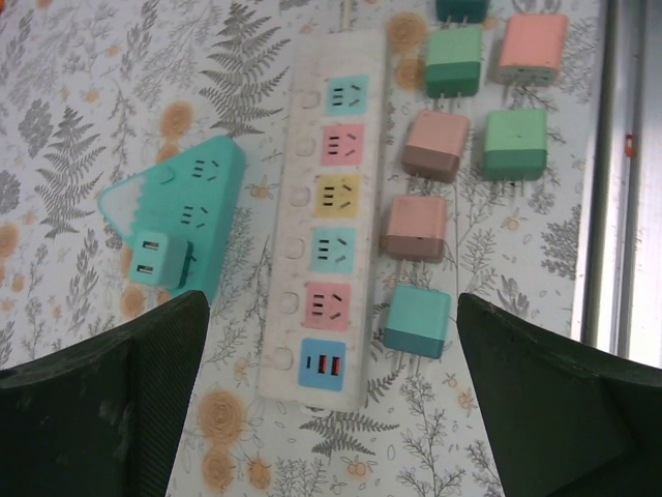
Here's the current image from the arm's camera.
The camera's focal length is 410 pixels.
find the forward offset of the teal plug at (417, 323) from the fingertips along the tool axis
Roughly is fine.
Around 61mm
need to line the fingers up with the teal plug at (417, 323), which way, left or right?
Right
tcp to the white power strip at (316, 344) along the approach axis, how far
Roughly is fine.
Around 57mm
Q: lateral offset of the white power strip from the end effector's fingertips. Roughly is fine.
Left 10mm
